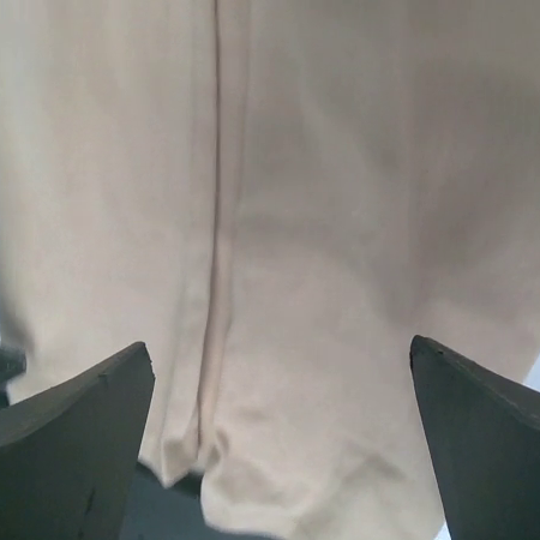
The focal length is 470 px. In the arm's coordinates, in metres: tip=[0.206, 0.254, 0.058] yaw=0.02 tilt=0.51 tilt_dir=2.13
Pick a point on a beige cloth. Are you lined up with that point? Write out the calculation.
Beige cloth: at (295, 240)
Going straight down, the gripper lands at: (316, 285)
Error right in the picture ~ -0.009 m
Error up in the picture ~ 0.019 m
Picture right, in the arm's axes = (cos(yaw), sin(yaw)) = (cos(0.02), sin(0.02)) = (1.000, 0.020)
Picture up, in the arm's axes = (-sin(yaw), cos(yaw)) = (-0.020, 1.000)
Move = error right * picture right + error up * picture up = -0.009 * (1.000, 0.020) + 0.019 * (-0.020, 1.000) = (-0.009, 0.019) m
Goal = tip + move = (0.206, 0.254) + (-0.009, 0.019) = (0.197, 0.273) m
Length of the move = sqrt((-0.009)**2 + 0.019**2) = 0.021 m
Lined up (within 0.02 m)? 0.021 >= 0.02, so no
